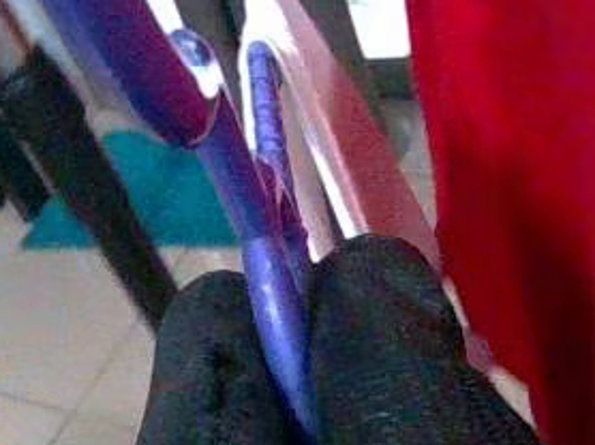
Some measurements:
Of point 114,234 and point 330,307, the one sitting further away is point 114,234.
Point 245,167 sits 78 millimetres from the camera.
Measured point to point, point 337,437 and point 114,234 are 311 millimetres apart.
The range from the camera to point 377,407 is 64 millimetres.
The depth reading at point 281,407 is 72 millimetres.
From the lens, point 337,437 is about 64 millimetres away.
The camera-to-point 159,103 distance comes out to 64 millimetres.
